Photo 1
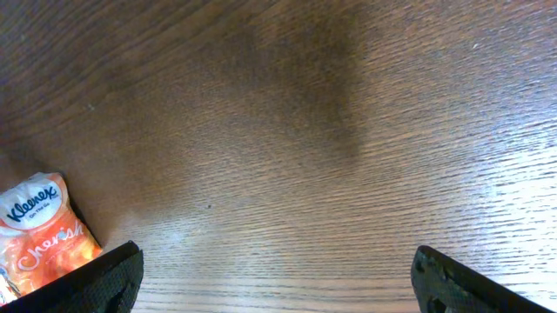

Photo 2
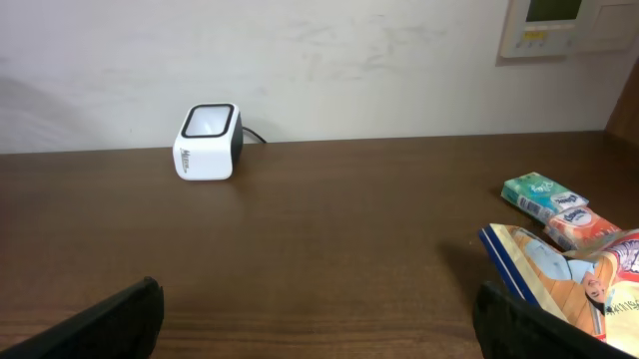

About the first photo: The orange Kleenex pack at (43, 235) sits 17.7 cm from the gripper's fingertips.
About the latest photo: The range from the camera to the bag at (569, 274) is 22.3 cm.
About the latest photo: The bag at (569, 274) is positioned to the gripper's right.
